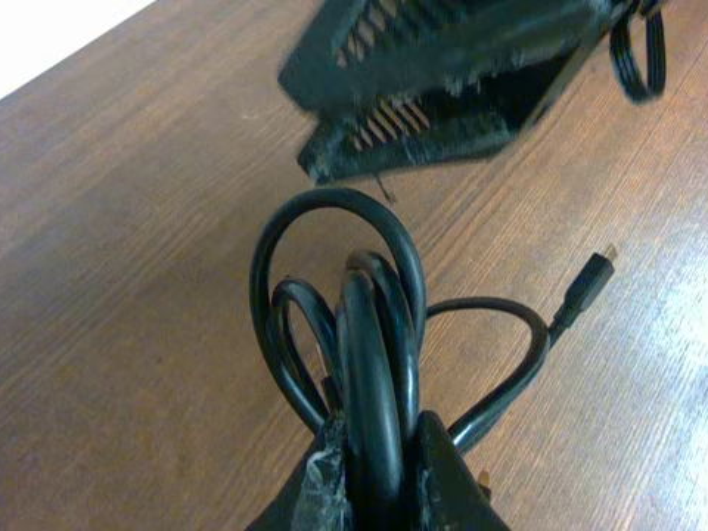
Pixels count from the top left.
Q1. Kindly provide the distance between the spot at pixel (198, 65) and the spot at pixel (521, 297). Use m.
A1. approx. 0.364m

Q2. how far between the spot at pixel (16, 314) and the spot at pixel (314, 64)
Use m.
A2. approx. 0.327m

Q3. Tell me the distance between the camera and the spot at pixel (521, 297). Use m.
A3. approx. 0.329m

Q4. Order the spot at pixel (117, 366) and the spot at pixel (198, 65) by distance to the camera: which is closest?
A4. the spot at pixel (117, 366)

